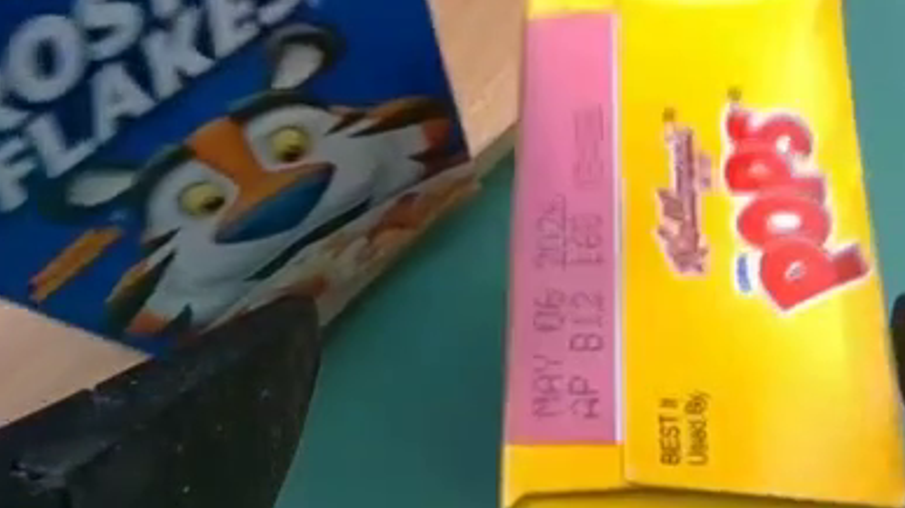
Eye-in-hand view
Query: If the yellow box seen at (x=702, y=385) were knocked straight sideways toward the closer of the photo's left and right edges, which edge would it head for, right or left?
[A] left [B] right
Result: [B] right
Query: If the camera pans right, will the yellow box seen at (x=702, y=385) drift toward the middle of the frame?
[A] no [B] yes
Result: [B] yes
